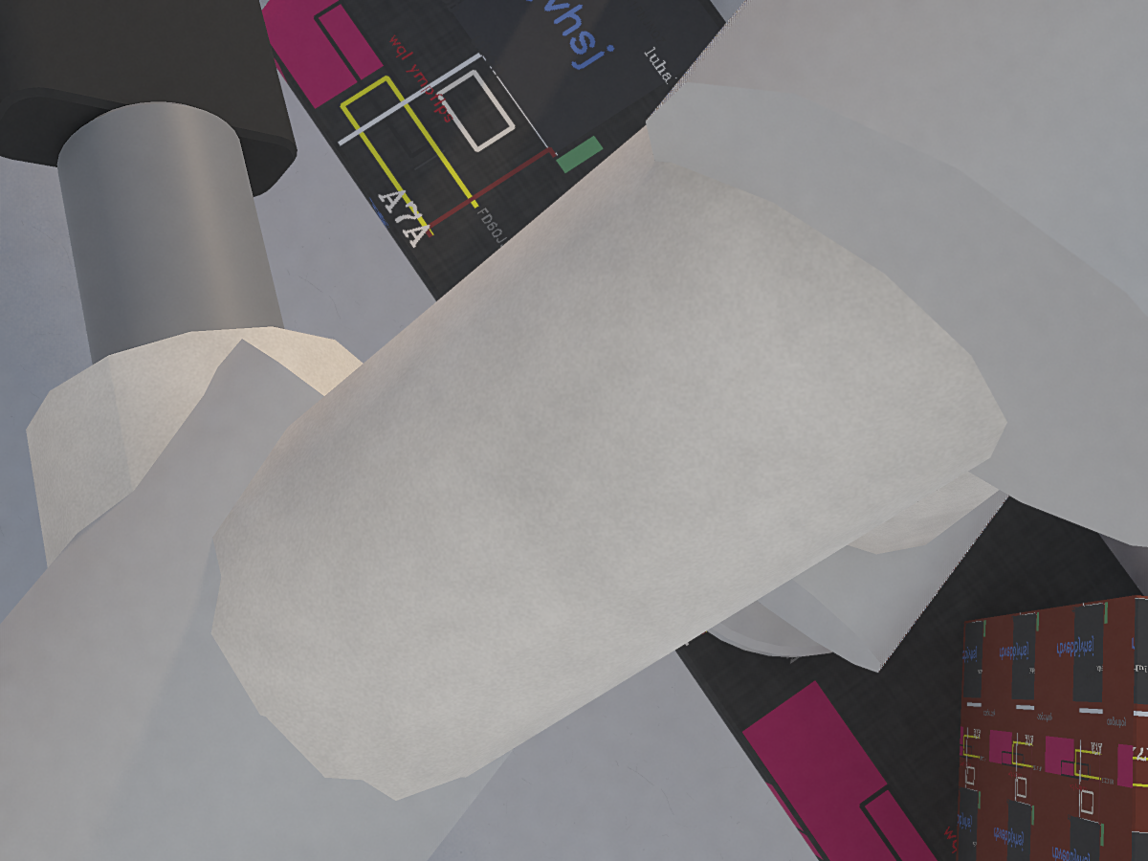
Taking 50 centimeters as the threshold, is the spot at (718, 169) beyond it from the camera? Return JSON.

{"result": false}

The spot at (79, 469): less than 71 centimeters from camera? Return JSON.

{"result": true}

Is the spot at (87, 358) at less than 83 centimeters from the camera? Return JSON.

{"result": false}

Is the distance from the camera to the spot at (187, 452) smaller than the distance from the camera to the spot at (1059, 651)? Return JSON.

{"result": true}

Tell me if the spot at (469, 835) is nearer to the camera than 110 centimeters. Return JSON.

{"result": false}

